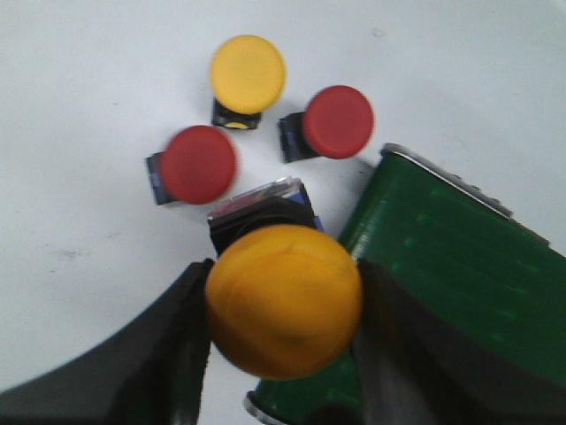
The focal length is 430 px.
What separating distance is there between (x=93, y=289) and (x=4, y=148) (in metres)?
0.100

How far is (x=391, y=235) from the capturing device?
23.3cm

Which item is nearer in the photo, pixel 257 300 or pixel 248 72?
pixel 257 300

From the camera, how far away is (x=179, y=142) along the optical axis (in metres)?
0.208

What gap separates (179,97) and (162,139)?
0.029 meters

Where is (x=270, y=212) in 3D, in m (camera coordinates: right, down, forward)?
(-0.004, 0.006, 0.140)

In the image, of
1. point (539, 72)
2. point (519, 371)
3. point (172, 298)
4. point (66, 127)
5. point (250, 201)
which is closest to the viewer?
point (519, 371)

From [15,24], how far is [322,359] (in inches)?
10.70

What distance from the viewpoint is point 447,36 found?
0.316 metres

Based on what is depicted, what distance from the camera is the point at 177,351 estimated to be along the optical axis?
0.286ft

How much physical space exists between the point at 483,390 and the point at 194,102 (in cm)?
25.3

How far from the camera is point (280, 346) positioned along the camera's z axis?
0.342ft

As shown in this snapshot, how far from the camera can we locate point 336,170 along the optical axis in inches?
11.87

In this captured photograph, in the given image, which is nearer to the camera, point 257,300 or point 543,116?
point 257,300

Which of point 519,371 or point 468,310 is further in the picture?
point 468,310

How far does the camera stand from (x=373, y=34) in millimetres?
306

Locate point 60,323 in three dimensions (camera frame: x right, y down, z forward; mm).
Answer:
(-136, 80, 267)

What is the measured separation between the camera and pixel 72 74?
0.269 metres

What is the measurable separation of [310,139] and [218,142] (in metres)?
0.047

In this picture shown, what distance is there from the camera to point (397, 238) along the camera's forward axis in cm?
23.3

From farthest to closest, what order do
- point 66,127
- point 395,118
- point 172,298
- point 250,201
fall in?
point 395,118
point 66,127
point 250,201
point 172,298

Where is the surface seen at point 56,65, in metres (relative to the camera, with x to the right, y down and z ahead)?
(-0.139, -0.078, 0.267)

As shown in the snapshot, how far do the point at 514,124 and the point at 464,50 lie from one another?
67 millimetres
